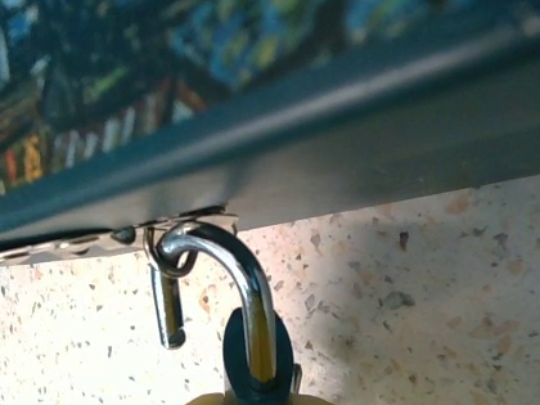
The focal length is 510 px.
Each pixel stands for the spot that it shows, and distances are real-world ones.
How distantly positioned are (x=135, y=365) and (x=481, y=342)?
10.2cm

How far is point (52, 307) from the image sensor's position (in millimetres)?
177

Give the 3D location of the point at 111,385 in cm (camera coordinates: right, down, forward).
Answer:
(-5.1, 5.9, 15.6)

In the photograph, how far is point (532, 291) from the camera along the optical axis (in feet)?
0.281

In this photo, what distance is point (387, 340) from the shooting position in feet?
0.331

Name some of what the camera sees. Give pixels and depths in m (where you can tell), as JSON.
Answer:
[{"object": "painted box", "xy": [230, 40]}, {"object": "shackle", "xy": [237, 265], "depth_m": 0.068}, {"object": "padlock", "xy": [256, 361], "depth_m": 0.071}]

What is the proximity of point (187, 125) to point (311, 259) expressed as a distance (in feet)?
0.240

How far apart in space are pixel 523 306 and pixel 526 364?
1.0 cm

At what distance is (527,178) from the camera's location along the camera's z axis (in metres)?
0.087

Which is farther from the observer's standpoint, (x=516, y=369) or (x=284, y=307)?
(x=284, y=307)

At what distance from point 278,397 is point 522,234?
0.165 ft

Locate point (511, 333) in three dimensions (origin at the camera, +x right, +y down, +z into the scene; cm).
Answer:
(4.2, 2.3, 8.7)

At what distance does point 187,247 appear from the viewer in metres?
0.070

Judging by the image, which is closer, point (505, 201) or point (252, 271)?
point (252, 271)

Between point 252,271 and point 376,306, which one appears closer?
point 252,271

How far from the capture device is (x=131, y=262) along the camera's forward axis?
0.493 ft

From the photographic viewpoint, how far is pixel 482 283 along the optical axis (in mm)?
90

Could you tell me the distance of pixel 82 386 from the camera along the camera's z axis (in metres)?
0.166
